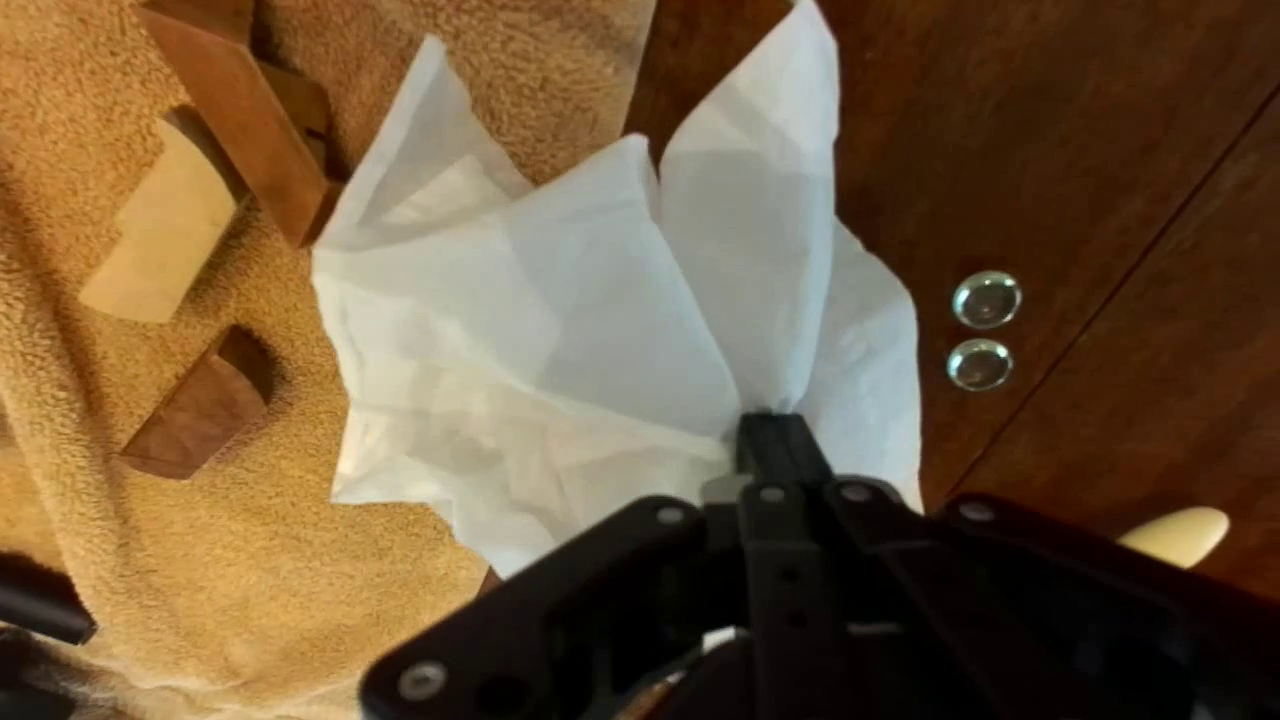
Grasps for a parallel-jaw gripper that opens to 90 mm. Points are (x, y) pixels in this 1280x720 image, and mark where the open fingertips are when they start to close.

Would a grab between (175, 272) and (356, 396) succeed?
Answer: No

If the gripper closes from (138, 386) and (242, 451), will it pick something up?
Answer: Yes

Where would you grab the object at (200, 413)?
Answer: [[155, 354], [276, 431]]

